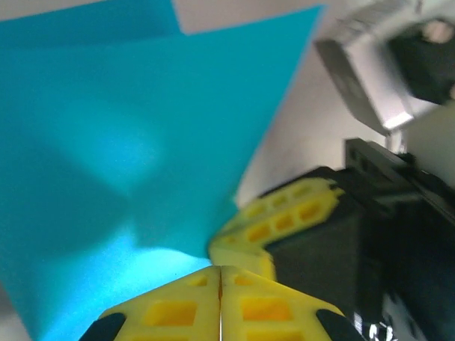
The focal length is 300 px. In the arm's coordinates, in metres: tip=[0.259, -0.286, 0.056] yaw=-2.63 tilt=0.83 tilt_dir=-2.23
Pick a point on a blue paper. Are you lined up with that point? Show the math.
Blue paper: at (116, 143)
Where the gripper would land if it went straight down: (154, 246)
Gap right in the image ~ -0.014 m
Gap up in the image ~ 0.043 m
Image right, in the arm's axes = (cos(yaw), sin(yaw)) = (cos(-2.63), sin(-2.63)) = (-0.872, -0.490)
Image up, in the arm's axes = (-sin(yaw), cos(yaw)) = (0.490, -0.872)
Move = gap right * image right + gap up * image up = -0.014 * (-0.872, -0.490) + 0.043 * (0.490, -0.872) = (0.033, -0.031) m
New position = tip + move = (0.259, -0.286) + (0.033, -0.031) = (0.292, -0.317) m
Length of the move = sqrt(0.033**2 + (-0.031)**2) = 0.045 m
Lined up (within 0.02 m)? 0.045 >= 0.02, so no
